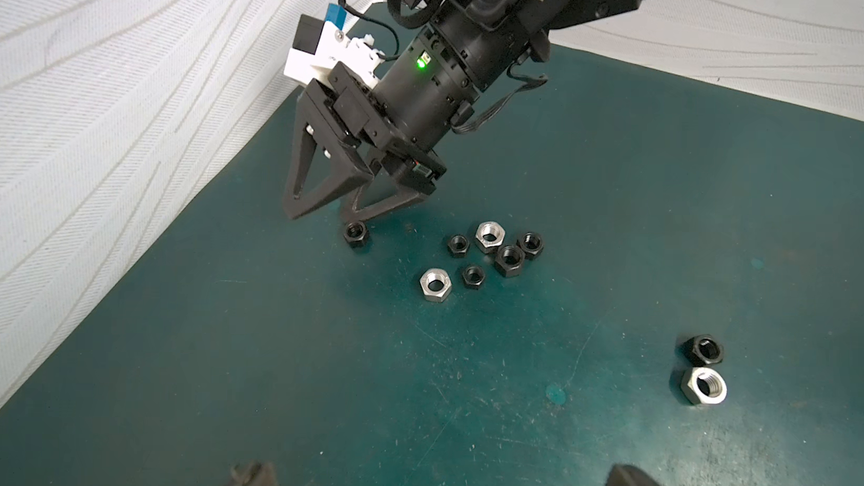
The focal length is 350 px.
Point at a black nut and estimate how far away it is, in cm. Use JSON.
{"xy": [703, 351], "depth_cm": 26.5}
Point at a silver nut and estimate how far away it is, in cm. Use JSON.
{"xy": [489, 234], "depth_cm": 31.4}
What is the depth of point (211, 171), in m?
0.363
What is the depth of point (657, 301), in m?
0.285
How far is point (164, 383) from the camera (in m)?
0.274
